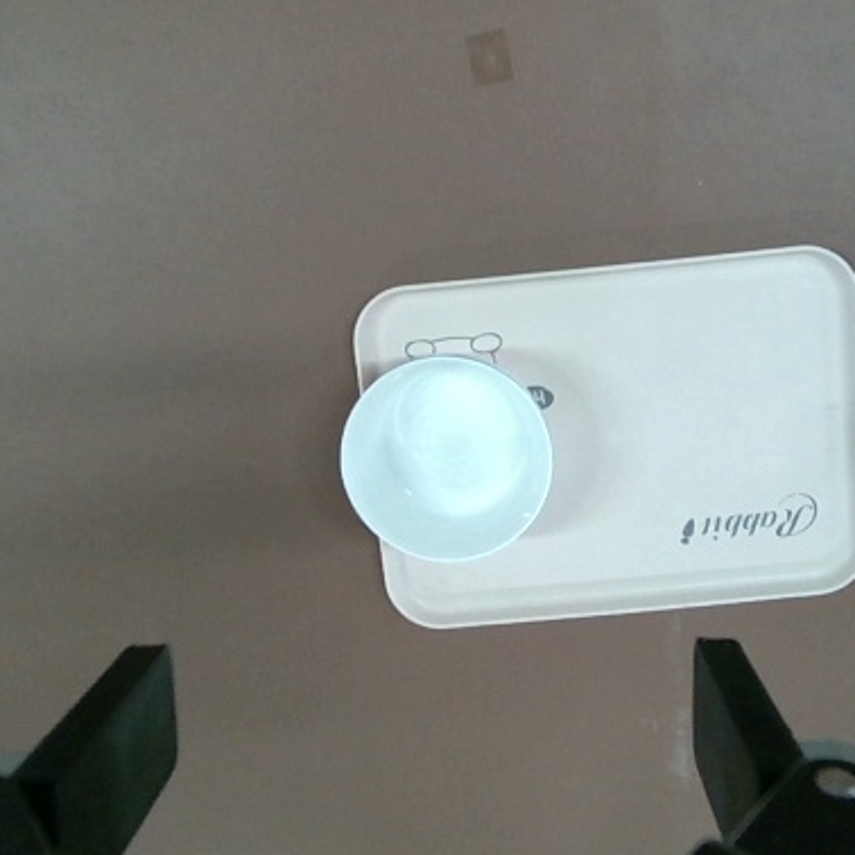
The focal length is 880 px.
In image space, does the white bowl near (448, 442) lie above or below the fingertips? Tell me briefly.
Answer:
The white bowl near (448, 442) appears above the fingertips in the frame.
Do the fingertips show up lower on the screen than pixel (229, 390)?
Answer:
Yes.
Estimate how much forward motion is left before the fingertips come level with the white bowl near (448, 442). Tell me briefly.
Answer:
About 36.3cm.
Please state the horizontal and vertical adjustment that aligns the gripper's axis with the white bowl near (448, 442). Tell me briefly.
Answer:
It's 1.7cm left and 3.9cm down.
